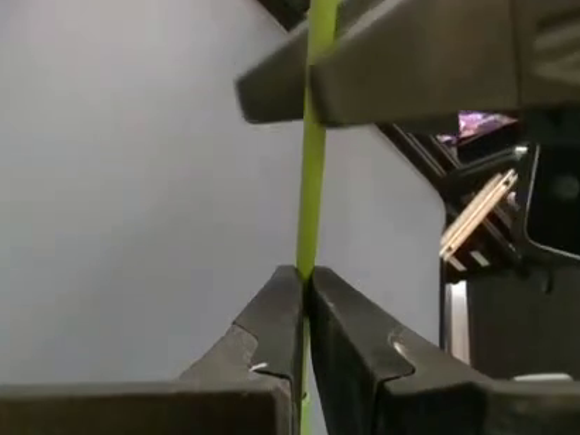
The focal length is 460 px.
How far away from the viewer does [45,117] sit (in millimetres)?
283

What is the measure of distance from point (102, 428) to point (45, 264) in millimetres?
260

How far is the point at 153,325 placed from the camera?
0.299 meters

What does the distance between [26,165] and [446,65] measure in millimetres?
265

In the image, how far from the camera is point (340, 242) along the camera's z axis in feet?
1.578

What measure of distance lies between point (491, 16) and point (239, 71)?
386 millimetres

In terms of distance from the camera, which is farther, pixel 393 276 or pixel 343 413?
pixel 393 276

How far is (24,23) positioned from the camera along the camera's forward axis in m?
0.290

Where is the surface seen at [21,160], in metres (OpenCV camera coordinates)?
(-0.162, -0.035, 0.265)

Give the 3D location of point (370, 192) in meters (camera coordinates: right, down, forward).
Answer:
(0.095, -0.030, 0.553)

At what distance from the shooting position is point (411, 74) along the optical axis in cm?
7.8

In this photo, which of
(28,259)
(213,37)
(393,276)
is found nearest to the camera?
(28,259)

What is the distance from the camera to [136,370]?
0.282 metres

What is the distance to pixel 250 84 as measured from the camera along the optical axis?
106mm

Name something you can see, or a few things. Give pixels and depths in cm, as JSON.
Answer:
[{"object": "thin green stem", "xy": [306, 240], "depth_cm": 10.3}]

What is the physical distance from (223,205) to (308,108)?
0.294 metres

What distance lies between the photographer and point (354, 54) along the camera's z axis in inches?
3.07

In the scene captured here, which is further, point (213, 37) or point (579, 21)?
point (213, 37)
